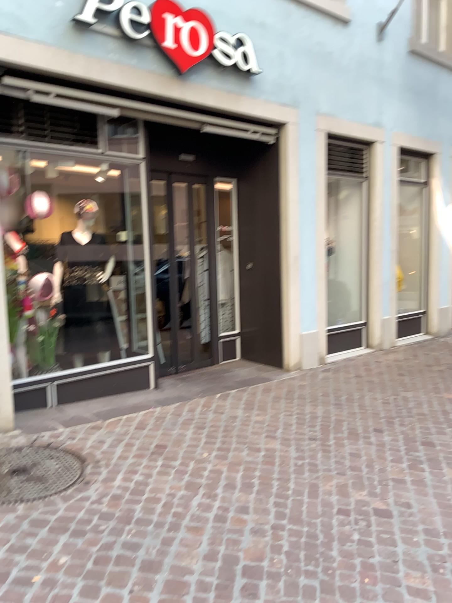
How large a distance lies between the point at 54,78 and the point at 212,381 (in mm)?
2974

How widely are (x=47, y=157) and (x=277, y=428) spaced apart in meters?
2.78

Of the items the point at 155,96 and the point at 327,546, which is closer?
the point at 327,546

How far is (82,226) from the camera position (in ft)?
15.2

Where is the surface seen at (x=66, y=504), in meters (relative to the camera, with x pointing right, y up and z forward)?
(-0.82, -1.04, 2.54)

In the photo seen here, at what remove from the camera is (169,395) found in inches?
173

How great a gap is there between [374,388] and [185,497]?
8.82 feet

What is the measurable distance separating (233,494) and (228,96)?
3504 mm

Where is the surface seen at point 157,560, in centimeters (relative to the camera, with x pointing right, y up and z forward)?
(-30, -112, 215)

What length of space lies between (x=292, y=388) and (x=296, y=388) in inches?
1.8

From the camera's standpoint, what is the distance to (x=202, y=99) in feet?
14.6

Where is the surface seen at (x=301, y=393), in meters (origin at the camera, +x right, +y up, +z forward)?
(0.69, -0.86, 4.62)

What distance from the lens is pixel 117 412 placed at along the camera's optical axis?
391cm

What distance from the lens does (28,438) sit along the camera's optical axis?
3.34m

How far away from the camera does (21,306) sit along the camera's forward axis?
4.40m

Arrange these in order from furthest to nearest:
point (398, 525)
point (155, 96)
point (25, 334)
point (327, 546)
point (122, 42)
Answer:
point (25, 334), point (155, 96), point (122, 42), point (398, 525), point (327, 546)

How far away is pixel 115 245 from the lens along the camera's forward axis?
16.1 feet

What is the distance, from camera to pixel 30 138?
3.86m

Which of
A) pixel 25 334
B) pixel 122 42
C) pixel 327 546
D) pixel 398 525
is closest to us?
pixel 327 546

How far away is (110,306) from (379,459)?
2.74 meters

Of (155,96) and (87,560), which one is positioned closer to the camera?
(87,560)

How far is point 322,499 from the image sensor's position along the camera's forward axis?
2.73 m

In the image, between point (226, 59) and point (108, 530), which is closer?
point (108, 530)
